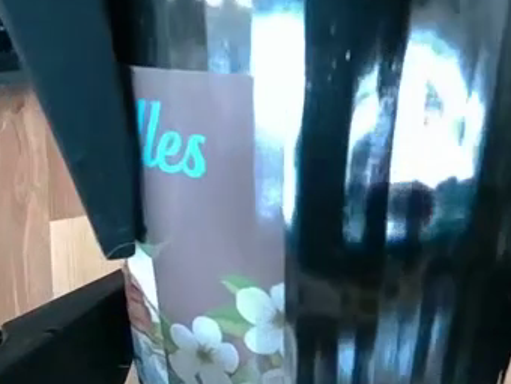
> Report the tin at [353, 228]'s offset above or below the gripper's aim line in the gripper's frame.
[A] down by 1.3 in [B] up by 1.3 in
B
